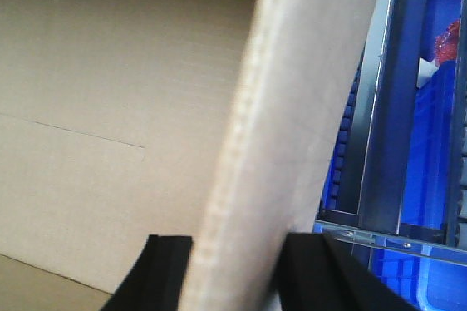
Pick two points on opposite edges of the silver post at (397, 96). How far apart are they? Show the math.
Actual size ≈ 4.3 cm
Opposite edges: (375, 94), (415, 99)
Apparent size = √((415 − 375)² + (99 − 94)²) = 40 px
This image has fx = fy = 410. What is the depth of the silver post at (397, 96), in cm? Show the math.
Distance = focal length × actual size ÷ apparent size = 410 × 4.3 ÷ 40 = 44.1 cm
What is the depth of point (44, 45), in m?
0.379
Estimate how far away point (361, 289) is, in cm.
8.4
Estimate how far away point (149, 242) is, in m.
0.109
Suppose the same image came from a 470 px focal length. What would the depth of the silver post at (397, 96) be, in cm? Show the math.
Distance = focal length × actual size ÷ apparent size = 470 × 4.3 ÷ 40 = 50.5 cm
